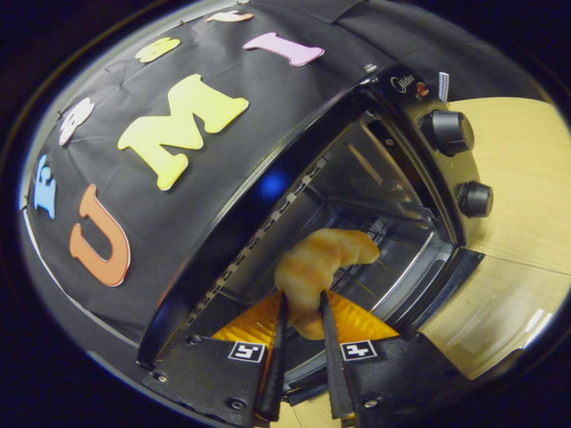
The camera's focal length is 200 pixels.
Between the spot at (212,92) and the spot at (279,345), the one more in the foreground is the spot at (279,345).
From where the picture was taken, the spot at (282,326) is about 3 inches away.
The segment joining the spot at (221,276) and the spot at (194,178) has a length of 19 inches.
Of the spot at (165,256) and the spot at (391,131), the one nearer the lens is the spot at (391,131).
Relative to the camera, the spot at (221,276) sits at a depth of 3 inches.
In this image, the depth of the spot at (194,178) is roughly 19 inches.
